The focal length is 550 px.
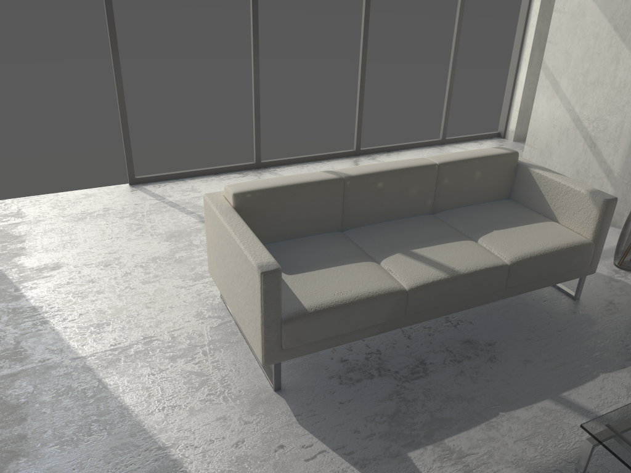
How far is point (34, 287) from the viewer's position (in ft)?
9.54

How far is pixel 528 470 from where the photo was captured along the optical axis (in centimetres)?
195

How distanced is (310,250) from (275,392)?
667 mm

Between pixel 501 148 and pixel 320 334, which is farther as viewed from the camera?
pixel 501 148

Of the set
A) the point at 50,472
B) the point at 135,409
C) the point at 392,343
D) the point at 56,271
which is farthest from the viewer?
the point at 56,271

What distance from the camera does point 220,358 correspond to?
2.44 metres

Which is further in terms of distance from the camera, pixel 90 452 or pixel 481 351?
pixel 481 351

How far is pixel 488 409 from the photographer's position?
7.25 feet

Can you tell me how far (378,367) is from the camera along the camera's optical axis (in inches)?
95.0

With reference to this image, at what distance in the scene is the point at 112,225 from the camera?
359 cm

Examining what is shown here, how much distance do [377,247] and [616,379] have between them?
1194 mm

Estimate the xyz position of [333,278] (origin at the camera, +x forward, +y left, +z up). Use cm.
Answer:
(234, -8, -18)

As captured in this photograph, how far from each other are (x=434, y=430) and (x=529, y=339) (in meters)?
0.82

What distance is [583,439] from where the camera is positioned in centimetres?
208

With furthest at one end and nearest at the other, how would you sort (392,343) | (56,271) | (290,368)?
(56,271)
(392,343)
(290,368)

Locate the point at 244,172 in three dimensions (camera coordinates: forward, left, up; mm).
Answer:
(4536, 591, 534)

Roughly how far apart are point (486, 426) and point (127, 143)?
3.17 metres

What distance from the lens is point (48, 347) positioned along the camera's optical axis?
2477mm

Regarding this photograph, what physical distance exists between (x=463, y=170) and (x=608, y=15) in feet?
5.51

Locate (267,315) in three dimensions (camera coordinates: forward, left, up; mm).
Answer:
(2057, 182, -298)

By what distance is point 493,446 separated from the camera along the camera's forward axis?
2.04m

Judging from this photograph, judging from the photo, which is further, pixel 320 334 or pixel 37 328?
pixel 37 328

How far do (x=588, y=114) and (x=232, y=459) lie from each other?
335 centimetres
